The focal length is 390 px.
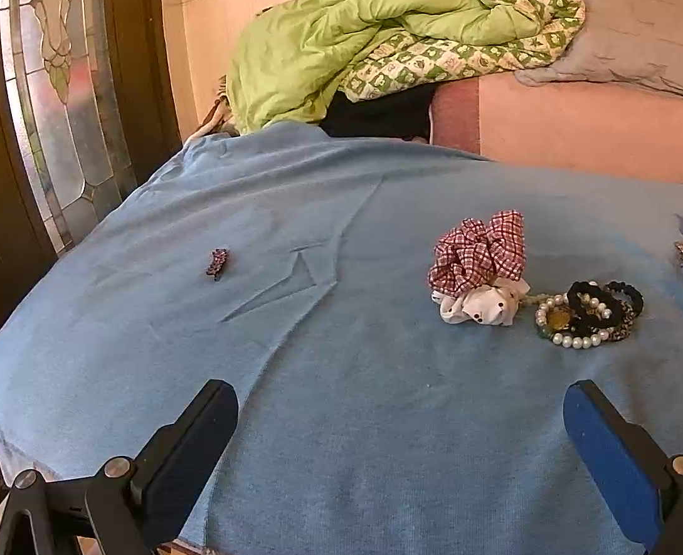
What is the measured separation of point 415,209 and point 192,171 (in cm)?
48.3

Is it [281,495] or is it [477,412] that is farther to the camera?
[477,412]

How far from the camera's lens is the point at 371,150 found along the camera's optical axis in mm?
692

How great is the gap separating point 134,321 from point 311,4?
2.694ft

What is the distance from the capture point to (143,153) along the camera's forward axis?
1.079 metres

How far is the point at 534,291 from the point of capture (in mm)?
350

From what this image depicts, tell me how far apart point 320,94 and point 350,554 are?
84.1 centimetres

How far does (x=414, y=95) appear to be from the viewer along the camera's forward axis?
29.64 inches

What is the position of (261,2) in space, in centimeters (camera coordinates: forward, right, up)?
(94.5, -28.0, 83.0)

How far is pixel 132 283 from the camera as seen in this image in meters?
0.425

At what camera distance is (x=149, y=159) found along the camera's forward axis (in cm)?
111.0

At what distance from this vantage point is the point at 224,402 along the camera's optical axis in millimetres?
107

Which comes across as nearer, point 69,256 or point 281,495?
point 281,495

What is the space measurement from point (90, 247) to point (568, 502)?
25.48 inches

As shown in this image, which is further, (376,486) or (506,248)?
(506,248)

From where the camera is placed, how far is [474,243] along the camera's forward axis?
31.8cm

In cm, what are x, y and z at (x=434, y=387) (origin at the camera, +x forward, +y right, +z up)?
(27.0, 6.7, -8.1)
